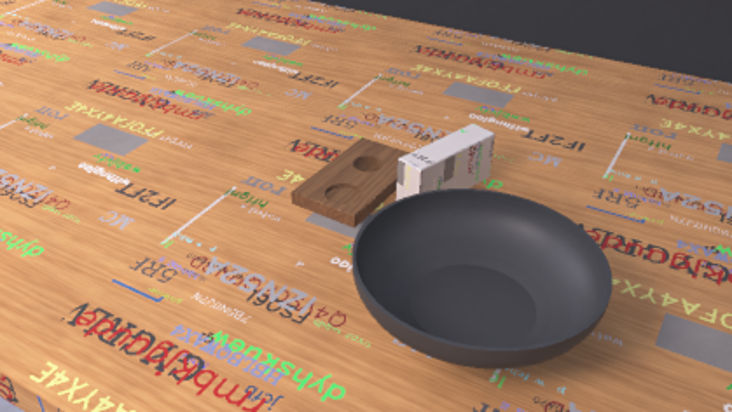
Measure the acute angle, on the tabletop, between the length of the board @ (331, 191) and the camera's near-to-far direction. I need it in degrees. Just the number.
31
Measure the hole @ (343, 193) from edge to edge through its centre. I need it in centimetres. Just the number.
3
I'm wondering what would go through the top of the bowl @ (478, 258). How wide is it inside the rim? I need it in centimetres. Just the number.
14
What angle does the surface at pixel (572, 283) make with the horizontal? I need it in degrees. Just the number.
39
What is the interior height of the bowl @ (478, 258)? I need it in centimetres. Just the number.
4
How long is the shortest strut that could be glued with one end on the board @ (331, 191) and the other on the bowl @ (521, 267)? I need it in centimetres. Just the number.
4
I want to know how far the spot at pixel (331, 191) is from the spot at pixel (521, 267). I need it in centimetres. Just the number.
15
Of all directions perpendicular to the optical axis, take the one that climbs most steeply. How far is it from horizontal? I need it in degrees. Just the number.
55
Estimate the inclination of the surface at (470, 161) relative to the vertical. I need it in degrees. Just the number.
0
